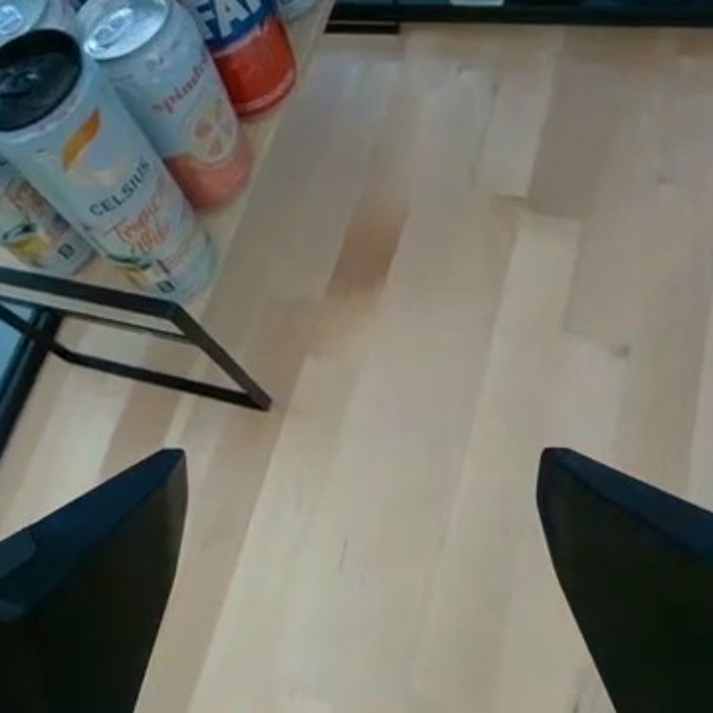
| true width of the silver can at column 46, row 107 | 5 centimeters |
| the silver can at column 46, row 107 longest dimension | 15 centimeters |
| further back: the silver can at column 46, row 107 or the red can at column 240, row 60 | The red can |
| range the red can at column 240, row 60 to the silver can at column 46, row 107 | 16 centimeters |
